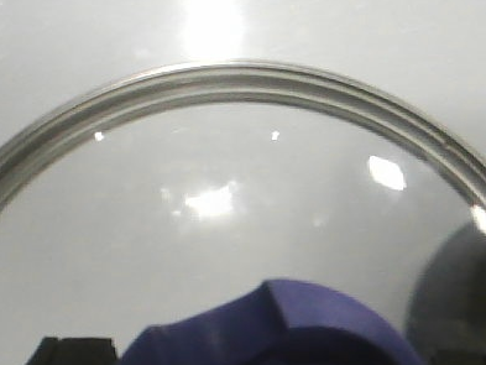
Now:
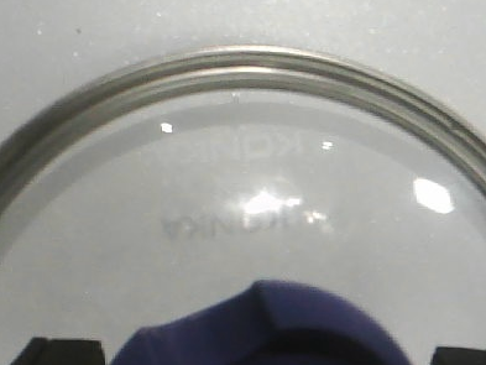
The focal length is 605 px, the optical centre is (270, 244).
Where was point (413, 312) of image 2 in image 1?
out of view
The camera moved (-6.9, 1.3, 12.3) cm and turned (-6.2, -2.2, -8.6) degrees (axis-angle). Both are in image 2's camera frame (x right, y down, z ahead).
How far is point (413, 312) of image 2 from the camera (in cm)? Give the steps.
Match in image 1: out of view, so can't triangulate
Depth ≈ 16.6 cm
